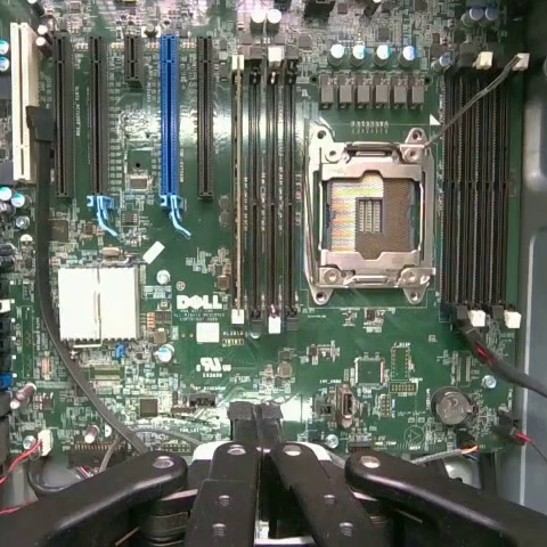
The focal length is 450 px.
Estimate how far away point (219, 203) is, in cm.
26.3
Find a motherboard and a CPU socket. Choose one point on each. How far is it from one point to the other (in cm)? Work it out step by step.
Motherboard: pixel (276, 234), depth ≈ 26.2 cm
CPU socket: pixel (369, 190), depth ≈ 26.1 cm
Gap in the image plane ≈ 6.0 cm
Depth gap = 26.2 − 26.1 = 0.1 cm
Total distance = √(gap in the image plane² + depth gap²) = √(6.0² + 0.1²) = 6.0 cm
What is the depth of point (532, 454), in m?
0.259
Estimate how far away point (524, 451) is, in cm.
26.5
